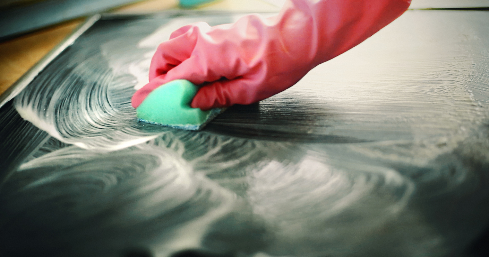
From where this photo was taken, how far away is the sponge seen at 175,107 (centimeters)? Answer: 37.9 centimeters
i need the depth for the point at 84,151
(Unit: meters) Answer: 0.375 meters
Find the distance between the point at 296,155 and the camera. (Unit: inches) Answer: 13.4 inches
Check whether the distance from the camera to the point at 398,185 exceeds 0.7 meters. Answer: no
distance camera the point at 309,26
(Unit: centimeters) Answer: 34.3 centimeters
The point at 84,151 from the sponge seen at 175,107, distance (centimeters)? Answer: 10.5 centimeters
